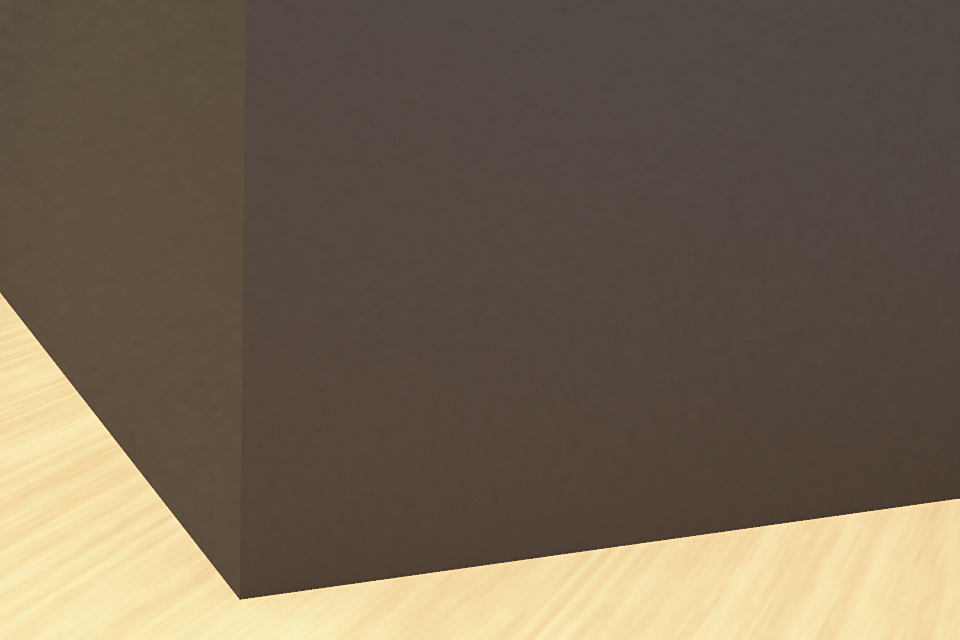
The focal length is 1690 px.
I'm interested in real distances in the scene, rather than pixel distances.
- the spot at (957, 458) to the spot at (729, 225) dist: 2.7 inches
- measured distance the spot at (14, 105) to the spot at (459, 14): 7.0 inches
- the spot at (14, 105) depth value: 14.9 inches
